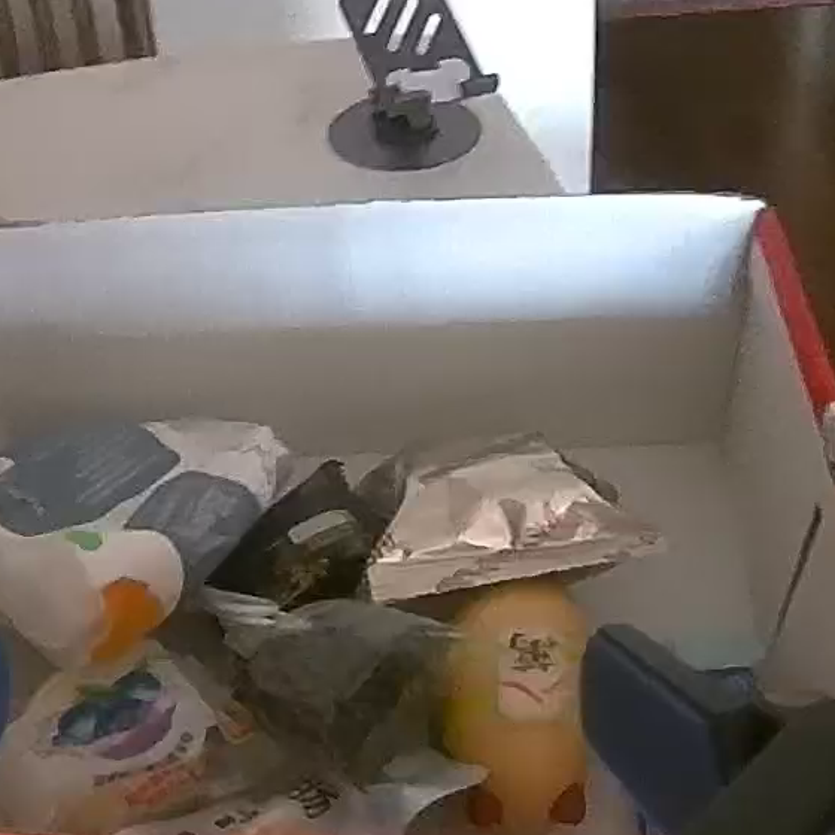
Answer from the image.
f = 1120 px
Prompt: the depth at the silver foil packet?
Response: approx. 322 mm

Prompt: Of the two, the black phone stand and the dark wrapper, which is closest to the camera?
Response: the dark wrapper

